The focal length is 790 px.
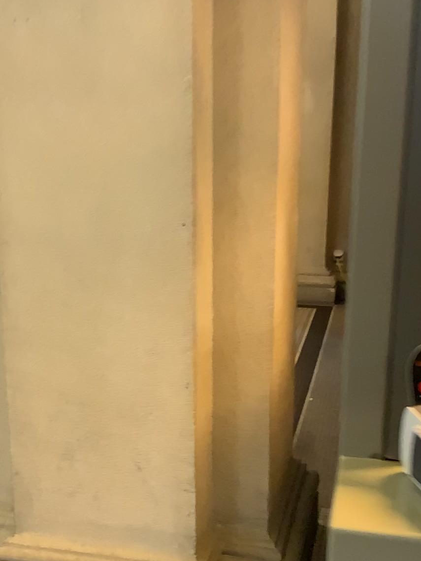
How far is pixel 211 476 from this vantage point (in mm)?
2227

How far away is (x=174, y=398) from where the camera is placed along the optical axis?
204 centimetres

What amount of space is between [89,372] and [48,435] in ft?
0.76

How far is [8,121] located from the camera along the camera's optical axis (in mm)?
1993

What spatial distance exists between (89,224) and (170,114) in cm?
34

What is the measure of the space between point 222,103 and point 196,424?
839 millimetres

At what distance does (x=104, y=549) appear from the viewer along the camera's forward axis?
2.17m

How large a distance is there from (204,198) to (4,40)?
62 cm

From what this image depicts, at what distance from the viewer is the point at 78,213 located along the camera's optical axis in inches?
78.5

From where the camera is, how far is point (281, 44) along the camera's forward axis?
200cm

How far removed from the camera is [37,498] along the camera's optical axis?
2.21 metres

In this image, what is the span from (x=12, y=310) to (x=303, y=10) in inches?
42.1

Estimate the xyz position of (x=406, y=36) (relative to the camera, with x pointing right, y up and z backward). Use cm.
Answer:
(24, 30, -99)

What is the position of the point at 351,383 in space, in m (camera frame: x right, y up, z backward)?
(0.20, -0.15, -1.11)

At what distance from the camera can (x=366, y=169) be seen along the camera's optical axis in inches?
40.2

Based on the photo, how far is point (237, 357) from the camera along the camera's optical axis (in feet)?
7.12

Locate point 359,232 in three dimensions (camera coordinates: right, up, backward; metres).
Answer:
(0.19, 0.06, -1.04)
